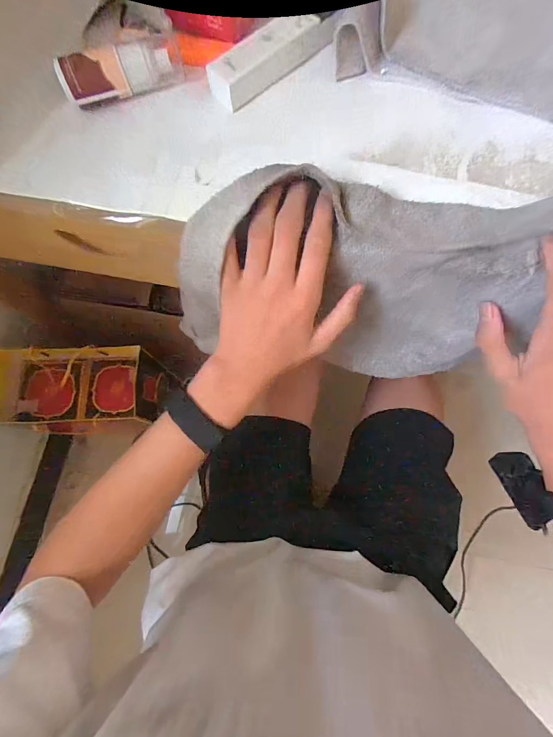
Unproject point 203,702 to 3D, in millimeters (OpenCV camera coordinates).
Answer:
(-48, 219, 235)

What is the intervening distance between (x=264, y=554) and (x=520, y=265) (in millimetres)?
399

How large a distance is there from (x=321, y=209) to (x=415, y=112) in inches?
5.22

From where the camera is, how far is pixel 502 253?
0.262 meters

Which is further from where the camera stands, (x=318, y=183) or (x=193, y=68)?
(x=193, y=68)

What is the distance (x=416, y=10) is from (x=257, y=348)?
1.059 feet

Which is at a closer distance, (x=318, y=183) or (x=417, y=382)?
(x=318, y=183)

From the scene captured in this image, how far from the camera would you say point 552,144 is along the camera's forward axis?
0.286m

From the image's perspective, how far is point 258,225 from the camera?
0.839 feet

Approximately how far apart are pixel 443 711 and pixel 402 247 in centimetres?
33.7

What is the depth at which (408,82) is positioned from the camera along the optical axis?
0.978 feet

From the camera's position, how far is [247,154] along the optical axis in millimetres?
287

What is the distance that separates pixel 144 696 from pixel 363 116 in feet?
1.477

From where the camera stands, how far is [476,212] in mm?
265

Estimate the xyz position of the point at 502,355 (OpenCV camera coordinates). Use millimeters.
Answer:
(183, -11, 289)

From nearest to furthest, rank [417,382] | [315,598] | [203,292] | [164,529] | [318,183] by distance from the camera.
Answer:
[318,183] < [203,292] < [315,598] < [417,382] < [164,529]

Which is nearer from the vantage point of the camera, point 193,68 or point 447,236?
point 447,236

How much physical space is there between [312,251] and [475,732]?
0.352m

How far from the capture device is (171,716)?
21.8 centimetres

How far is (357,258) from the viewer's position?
0.276 metres

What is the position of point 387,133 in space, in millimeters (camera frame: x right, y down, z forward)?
(90, -190, 289)

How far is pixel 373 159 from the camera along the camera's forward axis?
285 mm

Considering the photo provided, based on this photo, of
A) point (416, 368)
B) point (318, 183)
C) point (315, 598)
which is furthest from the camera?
point (416, 368)
